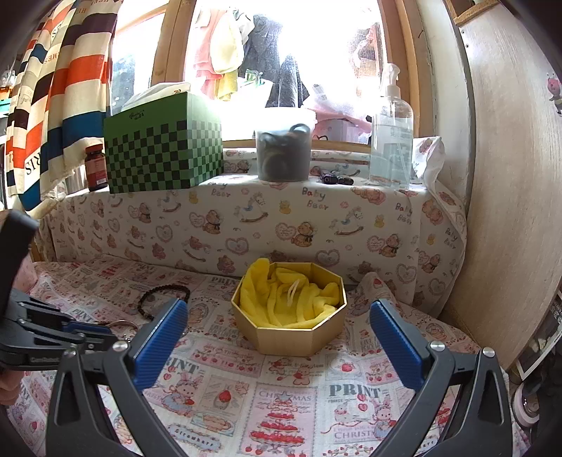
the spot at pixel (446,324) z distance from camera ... 22 centimeters.
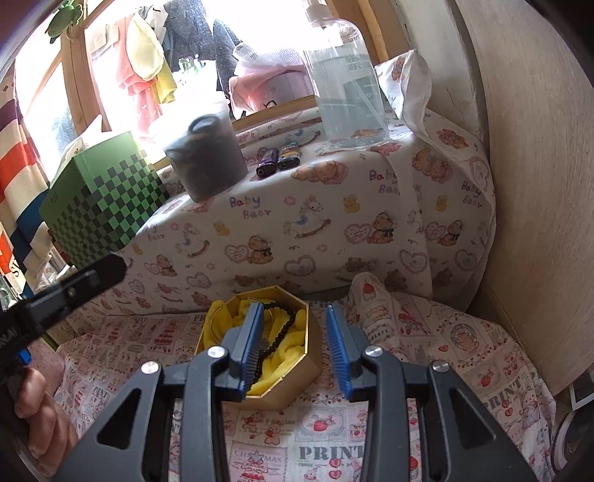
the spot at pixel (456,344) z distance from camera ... 17 centimeters.
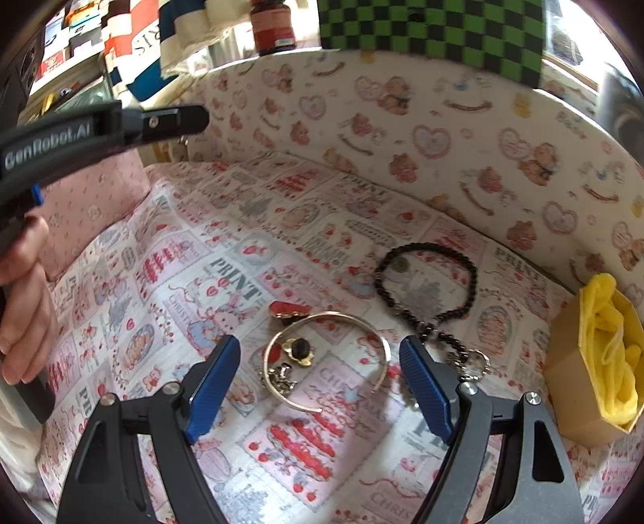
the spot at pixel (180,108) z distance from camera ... 9 centimeters.
